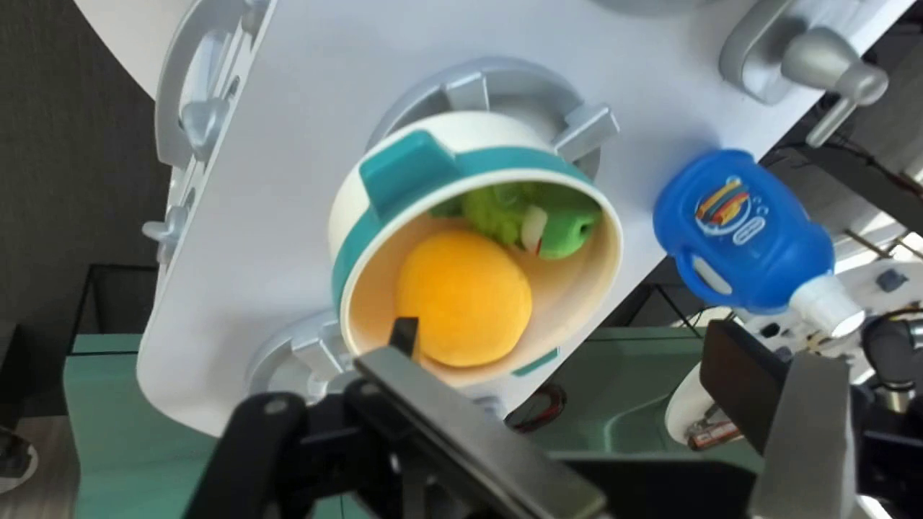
[request] Suppose the green toy gets carried past the blue bottle at (741, 238) to its far side. Would it go left or right across the image?
(a) left (b) right
[reply] b
[request] If a text caption were centered exactly between the blue bottle at (741, 238) and the green toy, on which side of the caption would the green toy be: right or left?
(a) right (b) left
[reply] b
